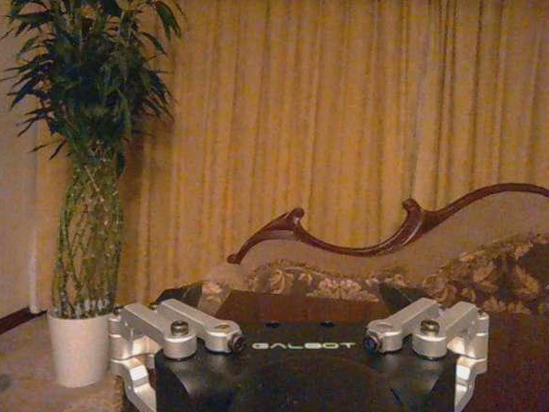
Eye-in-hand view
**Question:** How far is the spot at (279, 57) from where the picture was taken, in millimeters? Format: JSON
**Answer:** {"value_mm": 2371}

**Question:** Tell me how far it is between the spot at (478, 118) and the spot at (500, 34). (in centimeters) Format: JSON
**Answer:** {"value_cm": 52.8}

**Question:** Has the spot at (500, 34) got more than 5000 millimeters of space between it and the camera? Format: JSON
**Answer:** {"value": false}

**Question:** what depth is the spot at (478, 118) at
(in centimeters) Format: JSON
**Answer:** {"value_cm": 231.1}

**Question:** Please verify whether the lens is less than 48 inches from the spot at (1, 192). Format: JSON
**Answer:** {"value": false}

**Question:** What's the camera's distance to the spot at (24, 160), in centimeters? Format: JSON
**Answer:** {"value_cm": 242.0}

